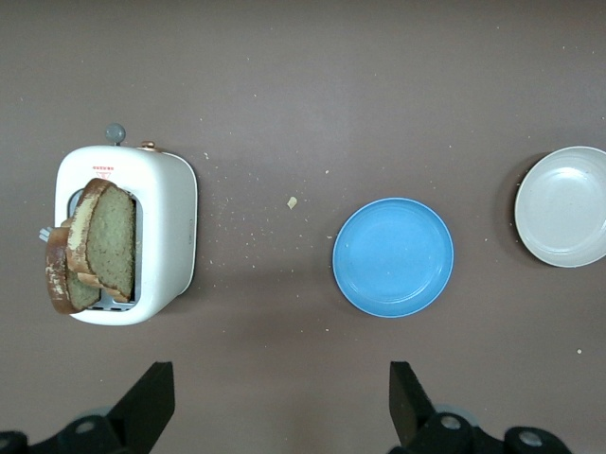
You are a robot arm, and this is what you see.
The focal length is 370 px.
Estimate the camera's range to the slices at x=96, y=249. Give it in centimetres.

Maybe 37 centimetres.

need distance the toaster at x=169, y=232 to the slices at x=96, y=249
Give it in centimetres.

I'd say 11 centimetres.

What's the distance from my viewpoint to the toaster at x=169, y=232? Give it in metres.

About 0.47 metres.

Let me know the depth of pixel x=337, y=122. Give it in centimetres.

Looks like 59 centimetres.

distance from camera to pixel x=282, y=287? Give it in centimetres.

About 62 centimetres from the camera.

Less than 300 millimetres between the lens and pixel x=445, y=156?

No.

